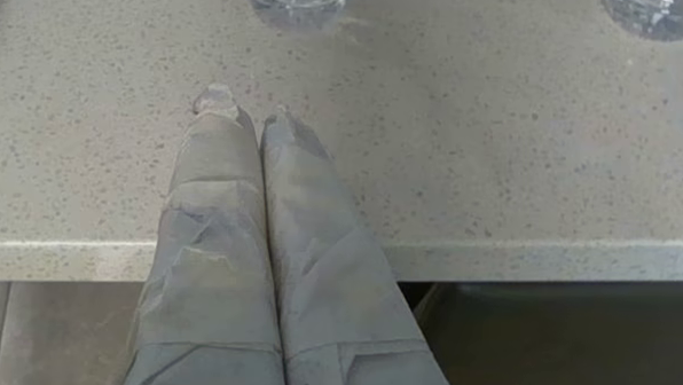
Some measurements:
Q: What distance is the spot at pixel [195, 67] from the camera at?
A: 46.8 centimetres
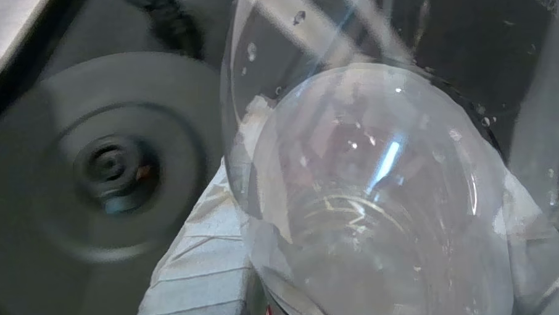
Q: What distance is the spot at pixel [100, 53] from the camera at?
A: 24.3 centimetres
